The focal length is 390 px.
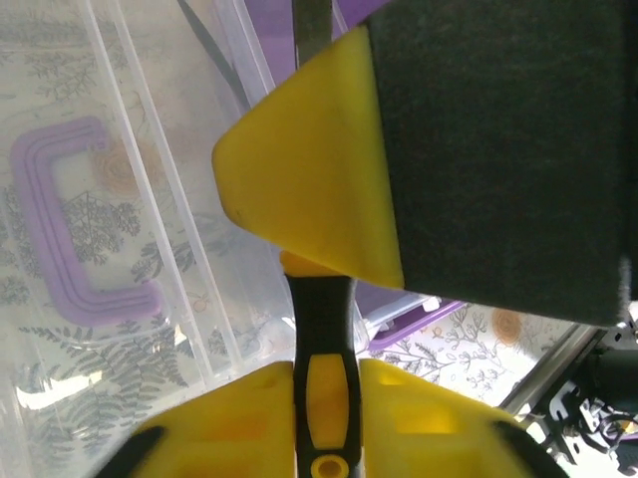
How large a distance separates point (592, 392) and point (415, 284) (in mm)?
455

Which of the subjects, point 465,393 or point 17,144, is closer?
point 17,144

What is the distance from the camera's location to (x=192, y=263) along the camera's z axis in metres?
0.262

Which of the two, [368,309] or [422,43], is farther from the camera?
[368,309]

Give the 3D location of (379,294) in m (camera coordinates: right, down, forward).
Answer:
(0.031, 0.030, 0.210)

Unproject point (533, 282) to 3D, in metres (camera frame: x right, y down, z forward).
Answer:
(0.028, 0.006, 0.051)

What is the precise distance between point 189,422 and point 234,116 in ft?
0.893

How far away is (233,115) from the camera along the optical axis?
0.991 ft

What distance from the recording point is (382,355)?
31.0 cm

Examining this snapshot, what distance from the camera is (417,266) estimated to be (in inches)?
2.08

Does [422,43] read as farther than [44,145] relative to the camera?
No

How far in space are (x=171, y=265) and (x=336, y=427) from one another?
0.203 m

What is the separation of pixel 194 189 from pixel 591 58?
26.2 centimetres

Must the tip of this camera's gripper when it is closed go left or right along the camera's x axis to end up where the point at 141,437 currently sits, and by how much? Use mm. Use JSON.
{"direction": "left", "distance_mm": 31}

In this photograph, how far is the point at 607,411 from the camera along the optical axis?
0.395 m

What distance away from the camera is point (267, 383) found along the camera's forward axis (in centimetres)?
8.0

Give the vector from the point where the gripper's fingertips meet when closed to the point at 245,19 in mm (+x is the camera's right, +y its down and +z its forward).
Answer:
(-35, -131, 76)

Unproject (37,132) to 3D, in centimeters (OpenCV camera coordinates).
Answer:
(-17.7, -6.6, 23.8)

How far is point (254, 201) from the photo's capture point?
0.064 meters

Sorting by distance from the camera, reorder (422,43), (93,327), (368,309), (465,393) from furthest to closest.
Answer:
(465,393), (93,327), (368,309), (422,43)

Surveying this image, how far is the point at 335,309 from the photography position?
79 millimetres

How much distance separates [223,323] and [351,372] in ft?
0.640

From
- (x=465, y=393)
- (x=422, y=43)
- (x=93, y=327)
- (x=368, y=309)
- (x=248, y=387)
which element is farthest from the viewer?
(x=465, y=393)

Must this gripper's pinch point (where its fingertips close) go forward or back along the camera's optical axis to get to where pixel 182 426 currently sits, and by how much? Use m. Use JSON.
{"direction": "back", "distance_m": 0.029}

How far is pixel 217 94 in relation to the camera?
300mm

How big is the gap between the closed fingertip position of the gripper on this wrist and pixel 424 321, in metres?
0.165

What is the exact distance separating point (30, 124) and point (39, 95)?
0.022m
